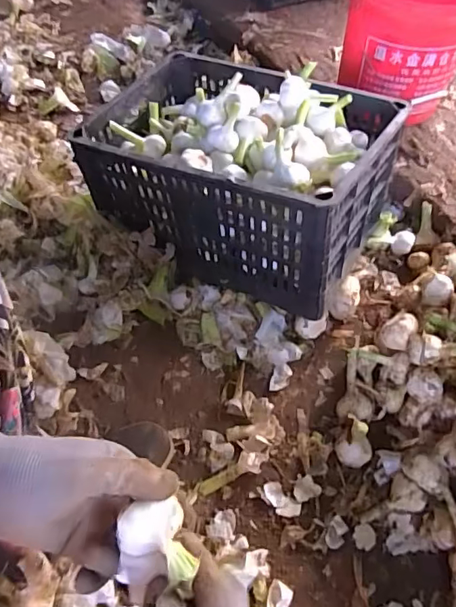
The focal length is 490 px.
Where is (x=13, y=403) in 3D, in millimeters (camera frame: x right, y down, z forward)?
(-219, 103, 499)

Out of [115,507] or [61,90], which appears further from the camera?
[61,90]

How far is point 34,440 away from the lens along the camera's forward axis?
1.097ft

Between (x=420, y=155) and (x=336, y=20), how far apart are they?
63.1 centimetres

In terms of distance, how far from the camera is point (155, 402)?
77.3 centimetres

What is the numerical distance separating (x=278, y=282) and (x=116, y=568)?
0.541 meters

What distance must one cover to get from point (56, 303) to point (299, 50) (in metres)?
0.894

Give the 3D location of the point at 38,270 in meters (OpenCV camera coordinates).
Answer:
(-0.332, -0.057, 0.854)

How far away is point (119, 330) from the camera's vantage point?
0.828m

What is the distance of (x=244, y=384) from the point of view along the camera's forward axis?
0.791 metres

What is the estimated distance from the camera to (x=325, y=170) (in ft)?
2.446

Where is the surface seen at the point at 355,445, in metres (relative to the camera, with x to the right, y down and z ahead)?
(0.187, 0.209, 0.716)

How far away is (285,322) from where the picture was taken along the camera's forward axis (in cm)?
86.6

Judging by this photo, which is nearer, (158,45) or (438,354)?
(438,354)

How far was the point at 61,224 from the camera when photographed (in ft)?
2.987

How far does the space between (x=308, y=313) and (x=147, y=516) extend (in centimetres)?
50.4

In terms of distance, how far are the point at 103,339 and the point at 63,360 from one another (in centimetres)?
10.0

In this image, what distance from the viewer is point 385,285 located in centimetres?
91.5

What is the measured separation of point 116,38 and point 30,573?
4.485 feet

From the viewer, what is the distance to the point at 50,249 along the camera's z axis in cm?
90.8

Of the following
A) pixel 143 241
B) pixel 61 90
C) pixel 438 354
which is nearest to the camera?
pixel 438 354

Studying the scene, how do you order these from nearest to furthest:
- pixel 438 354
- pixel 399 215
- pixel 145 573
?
pixel 145 573 < pixel 438 354 < pixel 399 215

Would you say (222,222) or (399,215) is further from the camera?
(399,215)
